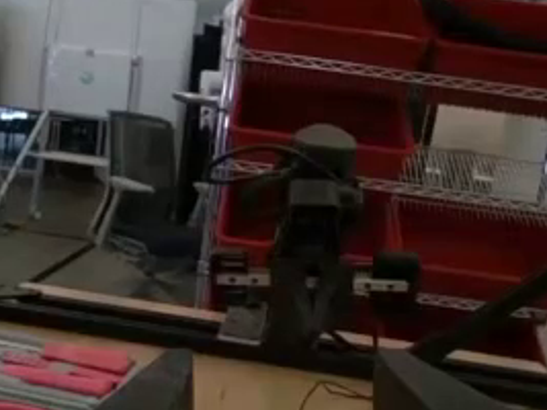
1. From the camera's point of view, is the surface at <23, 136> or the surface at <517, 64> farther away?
The more distant is the surface at <23, 136>.
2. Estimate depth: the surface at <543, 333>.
Depth: 2.18 m.
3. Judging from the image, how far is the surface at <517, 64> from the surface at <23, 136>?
Looks like 3.54 m.
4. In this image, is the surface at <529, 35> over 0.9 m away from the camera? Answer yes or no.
Yes.
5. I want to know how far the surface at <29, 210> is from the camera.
4.44 m.
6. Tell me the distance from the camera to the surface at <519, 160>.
Maybe 2.20 m.
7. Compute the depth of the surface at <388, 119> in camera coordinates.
Somewhere near 2.04 m.
